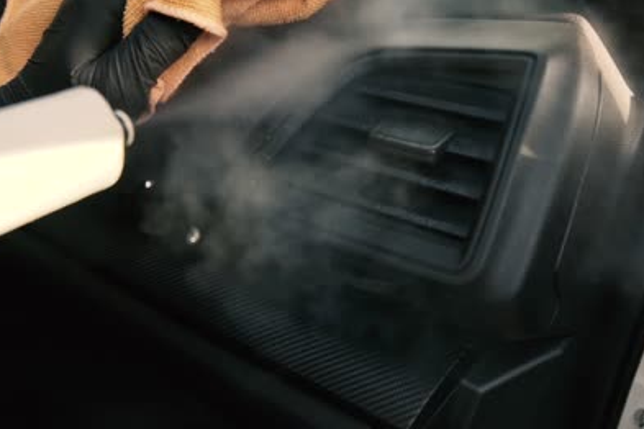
Input: Give the range difference of the spot at (x=86, y=331) relative to the vent housing at (x=407, y=156).
Options: 15 centimetres | 52 centimetres | 28 centimetres | 8 centimetres
Output: 8 centimetres
Input: Estimate the camera's range to the spot at (x=385, y=326).
Options: 75 centimetres | 53 centimetres | 152 centimetres | 107 centimetres
Output: 53 centimetres
Input: Under 28 centimetres from the camera, the spot at (x=557, y=159)?
Options: Yes | No
Output: No
Input: What's the depth of the spot at (x=515, y=284) in this frame?
Options: 19 centimetres | 47 centimetres | 30 centimetres | 12 centimetres
Output: 47 centimetres
